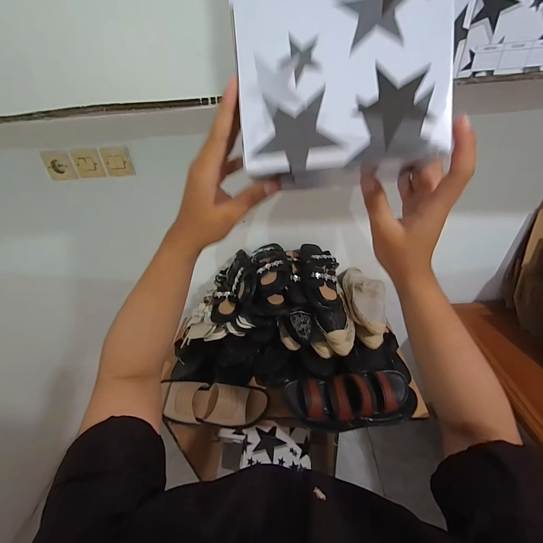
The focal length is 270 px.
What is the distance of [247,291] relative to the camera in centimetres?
73.4

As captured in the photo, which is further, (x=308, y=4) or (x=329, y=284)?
(x=329, y=284)

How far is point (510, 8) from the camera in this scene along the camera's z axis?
0.370 metres

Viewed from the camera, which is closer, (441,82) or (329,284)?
(441,82)

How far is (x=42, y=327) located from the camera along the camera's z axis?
94.2 centimetres

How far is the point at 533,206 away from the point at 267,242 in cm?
83.7

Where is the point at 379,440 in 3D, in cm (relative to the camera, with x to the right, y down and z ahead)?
(52.5, 82.3, 130.3)

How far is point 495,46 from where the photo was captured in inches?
15.45

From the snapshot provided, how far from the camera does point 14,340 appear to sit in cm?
85.7

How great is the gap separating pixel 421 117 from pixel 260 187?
126 millimetres

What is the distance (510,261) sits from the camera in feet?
3.020

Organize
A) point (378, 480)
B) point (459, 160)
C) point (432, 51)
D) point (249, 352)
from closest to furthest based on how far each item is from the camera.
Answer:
point (432, 51)
point (459, 160)
point (249, 352)
point (378, 480)

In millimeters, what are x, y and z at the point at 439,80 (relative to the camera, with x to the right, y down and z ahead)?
(111, -127, 177)

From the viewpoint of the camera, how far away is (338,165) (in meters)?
0.195

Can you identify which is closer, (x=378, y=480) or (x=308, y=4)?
(x=308, y=4)

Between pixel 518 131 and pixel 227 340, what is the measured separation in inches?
44.05

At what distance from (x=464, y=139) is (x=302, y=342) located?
61.2 centimetres

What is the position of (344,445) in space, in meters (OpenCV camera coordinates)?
(0.337, 0.808, 1.244)

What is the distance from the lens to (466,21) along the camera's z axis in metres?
0.377

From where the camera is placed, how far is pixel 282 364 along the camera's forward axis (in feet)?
2.709

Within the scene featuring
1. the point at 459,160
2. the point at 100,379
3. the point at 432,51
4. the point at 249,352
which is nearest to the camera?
the point at 432,51

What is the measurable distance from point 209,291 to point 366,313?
0.512 metres

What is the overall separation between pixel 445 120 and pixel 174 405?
31.86 inches
